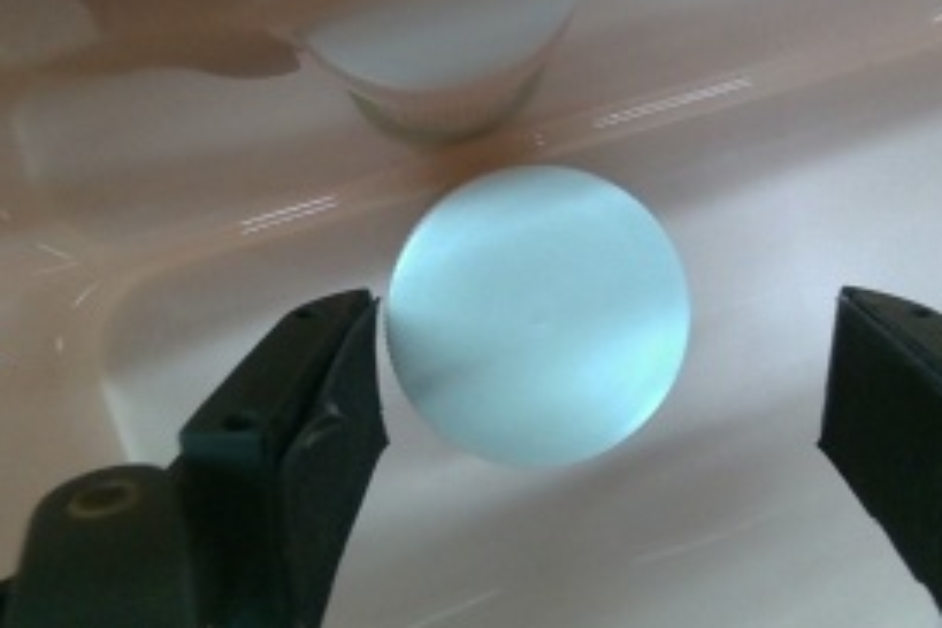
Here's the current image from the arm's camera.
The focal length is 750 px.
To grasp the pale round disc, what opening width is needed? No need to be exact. 34 millimeters.
